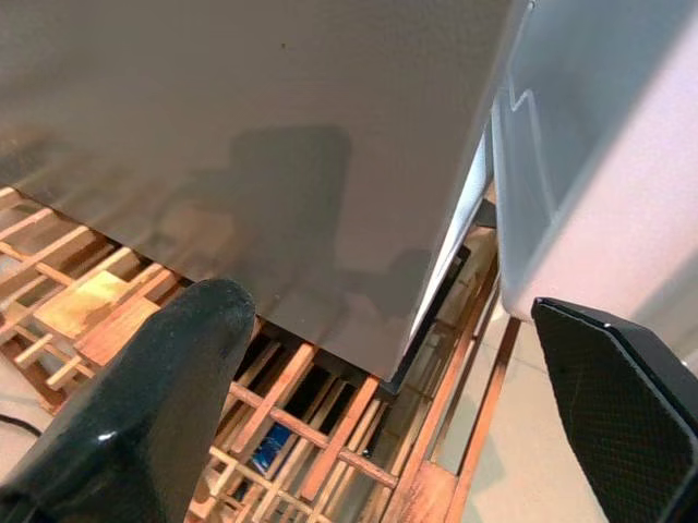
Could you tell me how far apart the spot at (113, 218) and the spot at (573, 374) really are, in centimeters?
About 30.7 centimeters
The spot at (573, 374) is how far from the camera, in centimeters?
About 8.7 centimeters
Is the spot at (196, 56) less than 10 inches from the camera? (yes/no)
Yes
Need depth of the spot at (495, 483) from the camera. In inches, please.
About 34.4 inches
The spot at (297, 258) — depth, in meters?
About 0.228 meters
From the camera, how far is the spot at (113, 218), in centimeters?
About 30.4 centimeters
